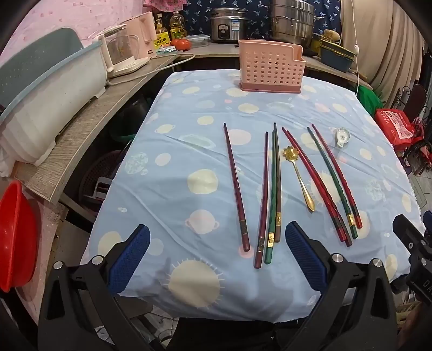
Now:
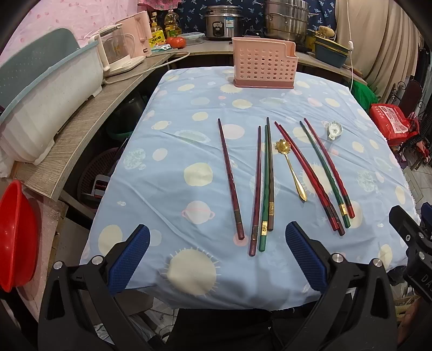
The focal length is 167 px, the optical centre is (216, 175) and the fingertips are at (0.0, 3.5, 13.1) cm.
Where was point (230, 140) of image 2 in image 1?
[236, 146]
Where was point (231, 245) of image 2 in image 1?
[236, 257]
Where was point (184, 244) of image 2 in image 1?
[187, 255]
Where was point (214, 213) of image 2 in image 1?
[219, 223]
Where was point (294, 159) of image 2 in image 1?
[302, 167]
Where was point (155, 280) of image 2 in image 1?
[155, 290]
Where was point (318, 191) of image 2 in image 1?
[326, 200]
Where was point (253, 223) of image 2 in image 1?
[259, 234]
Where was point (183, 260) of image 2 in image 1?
[185, 271]
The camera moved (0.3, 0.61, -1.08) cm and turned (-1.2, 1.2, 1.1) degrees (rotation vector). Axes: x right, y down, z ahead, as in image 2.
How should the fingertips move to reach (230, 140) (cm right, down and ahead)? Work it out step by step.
Same point in image 1: (236, 146)
Lens distortion: small
Without the rotation = (236, 146) rotated by (1.2, -1.2, -1.1) degrees = (232, 142)
Disparity in x = 232 - 230 = 2 px, too small to triangulate
Depth ~ 29.7 cm
Right of the camera = (x - centre x) * depth / focal length = (230 - 216) * 29.7 / 167 = 2.5 cm
Down from the camera = (y - centre y) * depth / focal length = (140 - 175) * 29.7 / 167 = -6.2 cm
From the fingertips = (right, down, depth) - fingertips = (2.5, -6.2, 29.7) - (0.0, 3.5, 13.1) = (2.5, -9.7, 16.6) cm
Between the fingers? no
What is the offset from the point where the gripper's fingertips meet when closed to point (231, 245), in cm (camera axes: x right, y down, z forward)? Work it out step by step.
Same point in image 1: (236, 257)
Lens distortion: small
Without the rotation = (236, 257) rotated by (1.2, -1.2, -1.1) degrees = (234, 252)
Disparity in y = 252 - 245 = 7 px, too small to triangulate
Depth ~ 19.3 cm
Right of the camera ~ 1.9 cm
Down from the camera ~ 8.8 cm
From the fingertips = (right, down, depth) - fingertips = (1.9, 8.8, 19.3) - (0.0, 3.5, 13.1) = (1.9, 5.3, 6.2) cm
Between the fingers? no
